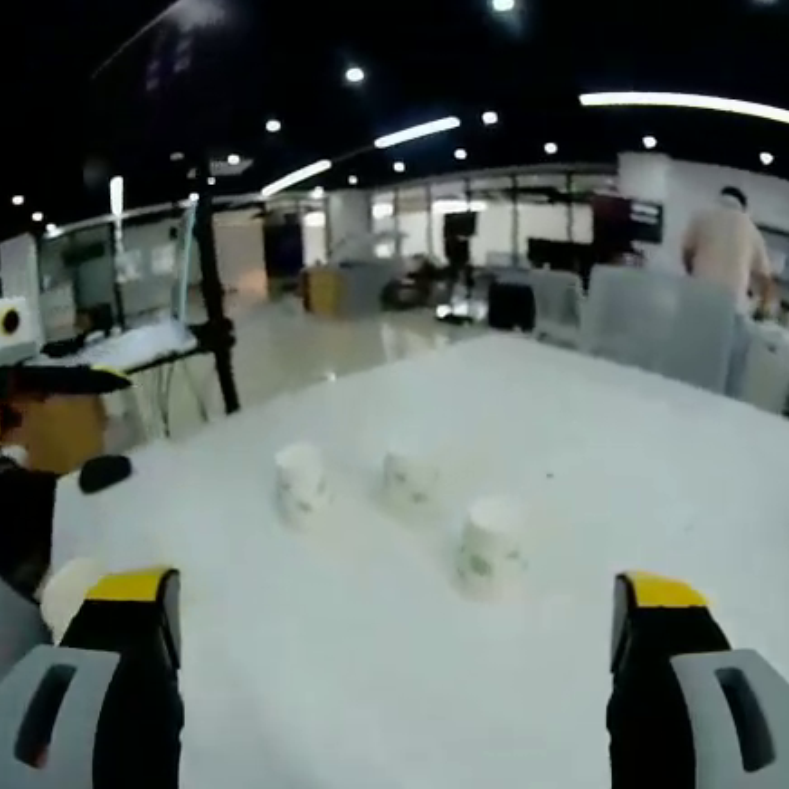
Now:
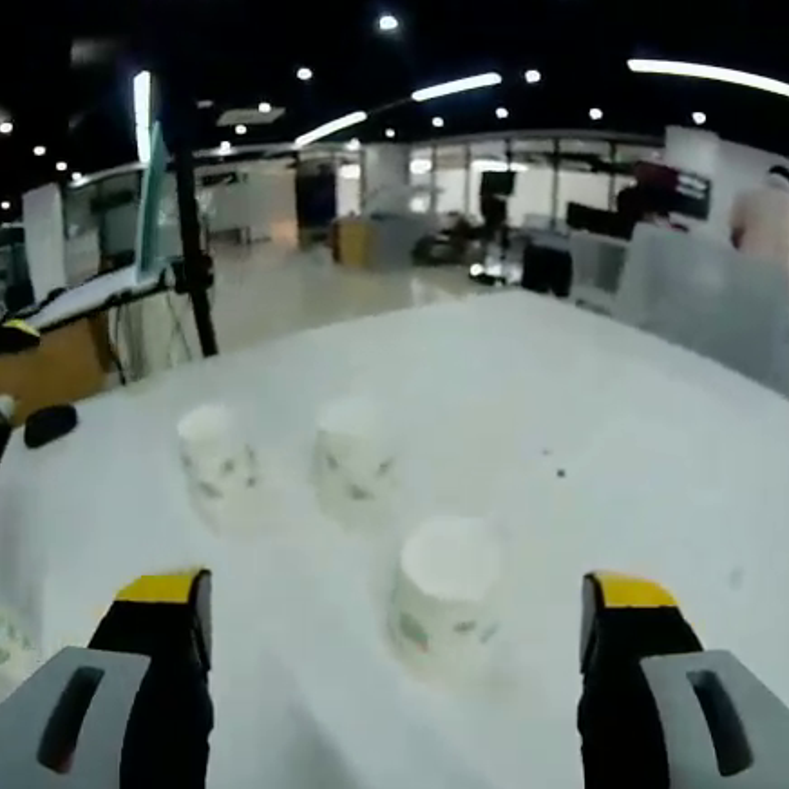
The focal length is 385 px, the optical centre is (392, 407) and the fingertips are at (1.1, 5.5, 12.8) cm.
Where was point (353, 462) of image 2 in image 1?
[416, 476]
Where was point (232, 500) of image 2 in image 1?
[320, 513]
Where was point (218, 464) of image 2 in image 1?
[314, 485]
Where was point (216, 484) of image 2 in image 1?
[310, 501]
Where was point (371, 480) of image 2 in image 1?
[429, 487]
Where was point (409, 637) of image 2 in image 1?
[480, 573]
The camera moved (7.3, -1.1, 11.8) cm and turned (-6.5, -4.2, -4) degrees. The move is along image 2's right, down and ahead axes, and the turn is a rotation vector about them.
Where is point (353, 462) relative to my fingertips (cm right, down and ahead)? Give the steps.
In image 1: (416, 476)
Lens distortion: small
Corrected for the turn = (416, 476) rotated by (6.5, 4.2, 4) degrees = (441, 434)
Shift in x = 441 - 353 = 88 px
Pixels from centre = 441 - 392 = 49 px
Depth = (focal length · move right - pixels from centre · move ahead) / shift = (385 · 7.3 - 49 · 11.8) / 88 = (2810.5 - 578.2) / 88 = 2232.3 / 88 = 25.4 cm
Right of the camera = (x - centre x) · depth / focal length = (353 - 392) · 25.4 / 385 = -2.6 cm
Down from the camera = (y - centre y) · depth / focal length = (462 - 407) · 25.4 / 385 = 3.6 cm
Offset = (right, down, depth) - fingertips = (-2.6, 3.6, 25.4) - (1.1, 5.5, 12.8) = (-3.7, -1.9, 12.6) cm
Would the fingertips close on that exact spot? no
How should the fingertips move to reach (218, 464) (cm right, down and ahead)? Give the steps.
In image 1: (314, 485)
Lens distortion: too large to triangulate
Estimated depth ≈ 25.5 cm
Right of the camera ≈ -12.6 cm
Down from the camera ≈ 4.1 cm
Offset = (right, down, depth) - fingertips = (-12.6, 4.1, 25.5) - (1.1, 5.5, 12.8) = (-13.7, -1.4, 12.7) cm
Would the fingertips close on that exact spot? no
